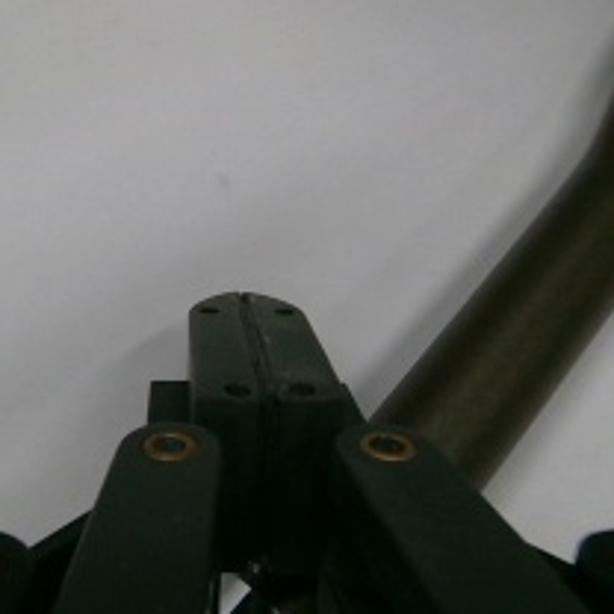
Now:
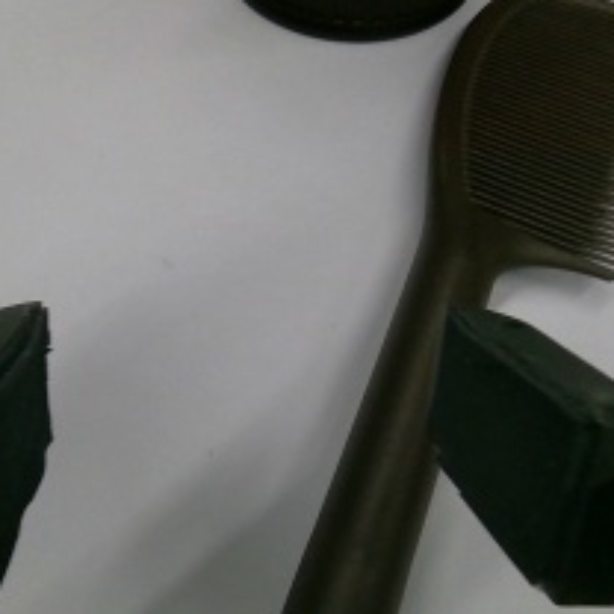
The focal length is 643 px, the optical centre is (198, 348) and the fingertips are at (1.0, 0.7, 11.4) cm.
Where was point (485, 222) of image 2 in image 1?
out of view
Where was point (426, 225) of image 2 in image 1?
[594, 146]
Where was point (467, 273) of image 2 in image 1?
out of view
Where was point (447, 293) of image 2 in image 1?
[593, 233]
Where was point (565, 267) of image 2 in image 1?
out of view
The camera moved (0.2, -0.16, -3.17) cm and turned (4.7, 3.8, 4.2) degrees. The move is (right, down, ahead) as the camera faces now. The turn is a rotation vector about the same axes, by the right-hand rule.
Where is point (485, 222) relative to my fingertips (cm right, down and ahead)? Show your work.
Same point in image 1: out of view, so can't triangulate
Depth by eye ~ 15.3 cm
Right of the camera = (x - centre x) * depth / focal length = (485 - 198) * 15.3 / 643 = 6.8 cm
Down from the camera = (y - centre y) * depth / focal length = (222 - 348) * 15.3 / 643 = -3.0 cm
Offset = (right, down, depth) - fingertips = (6.8, -3.0, 15.3) - (1.0, 0.7, 11.4) = (5.8, -3.7, 3.9) cm
Between the fingers? no
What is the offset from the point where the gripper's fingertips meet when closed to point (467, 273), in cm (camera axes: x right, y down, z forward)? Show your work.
Same point in image 1: out of view, so can't triangulate
Depth by eye ~ 14.5 cm
Right of the camera = (x - centre x) * depth / focal length = (467 - 198) * 14.5 / 643 = 6.1 cm
Down from the camera = (y - centre y) * depth / focal length = (273 - 348) * 14.5 / 643 = -1.7 cm
Offset = (right, down, depth) - fingertips = (6.1, -1.7, 14.5) - (1.0, 0.7, 11.4) = (5.1, -2.4, 3.1) cm
Between the fingers? no
